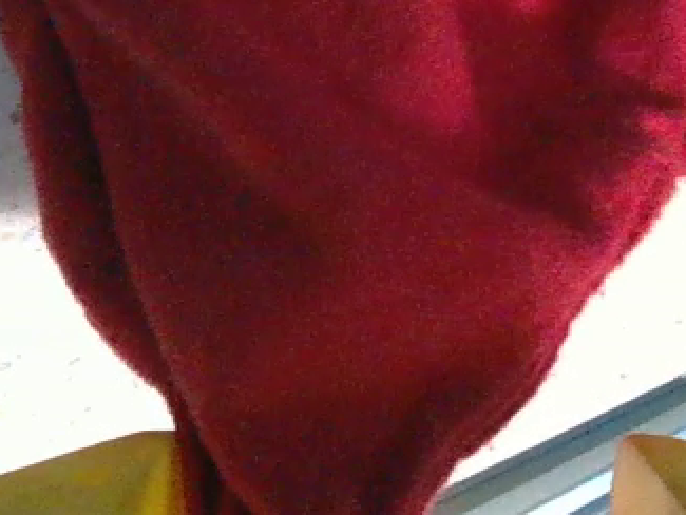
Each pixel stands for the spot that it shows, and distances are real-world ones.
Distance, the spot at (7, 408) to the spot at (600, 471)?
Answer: roughly 189 millimetres
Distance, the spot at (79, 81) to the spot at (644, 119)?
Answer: roughly 79 millimetres
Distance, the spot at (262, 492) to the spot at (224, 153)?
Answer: roughly 38 millimetres
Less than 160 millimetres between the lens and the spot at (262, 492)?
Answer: yes
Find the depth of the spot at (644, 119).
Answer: Close to 118 millimetres.
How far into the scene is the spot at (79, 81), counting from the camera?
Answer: 99 millimetres from the camera.
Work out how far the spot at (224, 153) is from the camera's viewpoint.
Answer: About 92 millimetres.
